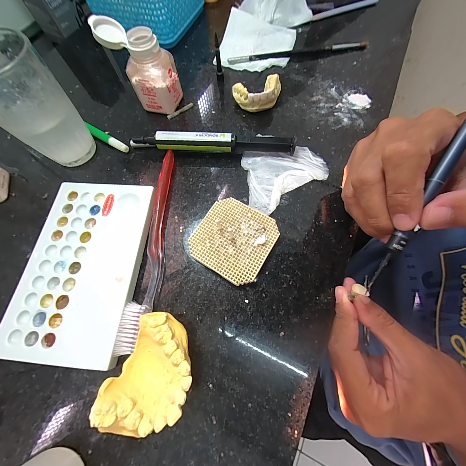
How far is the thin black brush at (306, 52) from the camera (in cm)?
28.0
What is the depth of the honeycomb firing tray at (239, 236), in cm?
18.5
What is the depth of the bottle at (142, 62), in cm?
22.8
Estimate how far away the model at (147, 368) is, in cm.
14.0
